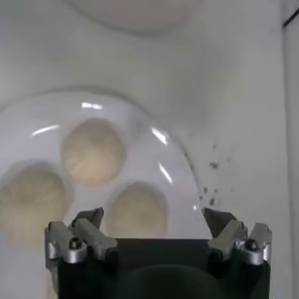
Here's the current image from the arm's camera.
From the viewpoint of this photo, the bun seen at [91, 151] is 34 cm away.
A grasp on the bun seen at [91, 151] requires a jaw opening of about 8 cm.
